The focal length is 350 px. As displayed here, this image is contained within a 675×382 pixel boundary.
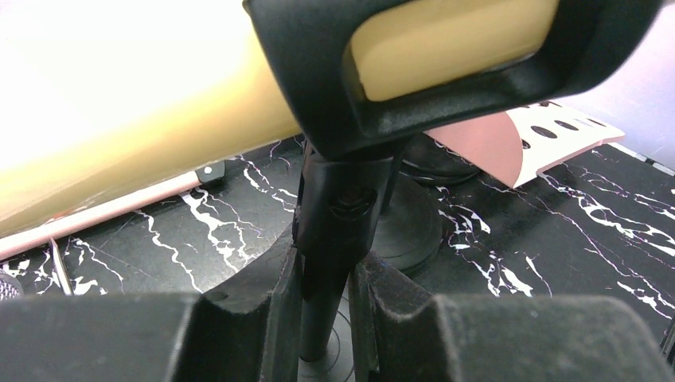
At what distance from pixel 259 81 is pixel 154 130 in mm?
24

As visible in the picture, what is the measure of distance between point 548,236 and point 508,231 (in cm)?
3.5

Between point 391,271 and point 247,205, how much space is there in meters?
0.210

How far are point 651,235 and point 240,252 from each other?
1.149 ft

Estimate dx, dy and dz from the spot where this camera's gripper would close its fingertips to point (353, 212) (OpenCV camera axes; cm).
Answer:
(0.8, -1.3, -6.1)

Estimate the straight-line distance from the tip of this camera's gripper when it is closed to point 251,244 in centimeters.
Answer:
12.8

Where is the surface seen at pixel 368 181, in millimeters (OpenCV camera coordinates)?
(9, -3, 81)

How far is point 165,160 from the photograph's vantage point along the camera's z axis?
71mm

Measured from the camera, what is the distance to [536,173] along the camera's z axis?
8.00 inches

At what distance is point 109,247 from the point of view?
0.820 ft

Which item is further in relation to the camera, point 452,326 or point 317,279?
point 317,279

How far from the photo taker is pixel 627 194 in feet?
1.087

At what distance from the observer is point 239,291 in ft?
0.261

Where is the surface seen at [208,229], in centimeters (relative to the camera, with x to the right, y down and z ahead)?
(-9.6, 2.7, 26.7)

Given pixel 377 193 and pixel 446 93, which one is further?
pixel 377 193

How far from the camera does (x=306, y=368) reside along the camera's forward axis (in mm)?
181

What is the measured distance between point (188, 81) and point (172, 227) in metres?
0.231

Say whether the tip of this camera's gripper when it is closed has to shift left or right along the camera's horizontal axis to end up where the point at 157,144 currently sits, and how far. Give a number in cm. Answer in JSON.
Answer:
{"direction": "left", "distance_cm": 3.2}

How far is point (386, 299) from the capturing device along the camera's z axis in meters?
0.073

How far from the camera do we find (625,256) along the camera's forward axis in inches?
11.06

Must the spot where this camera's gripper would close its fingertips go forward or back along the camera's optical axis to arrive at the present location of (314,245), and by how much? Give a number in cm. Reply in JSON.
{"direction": "back", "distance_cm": 5.1}

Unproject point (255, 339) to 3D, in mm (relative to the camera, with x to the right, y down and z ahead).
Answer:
(-13, 25, 58)

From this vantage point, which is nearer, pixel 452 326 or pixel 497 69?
pixel 452 326

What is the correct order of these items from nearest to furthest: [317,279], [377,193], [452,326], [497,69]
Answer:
[452,326] < [497,69] < [377,193] < [317,279]

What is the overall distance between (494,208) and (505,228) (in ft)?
0.072

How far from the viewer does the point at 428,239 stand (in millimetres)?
257

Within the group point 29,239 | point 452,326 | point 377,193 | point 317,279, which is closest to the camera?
point 452,326
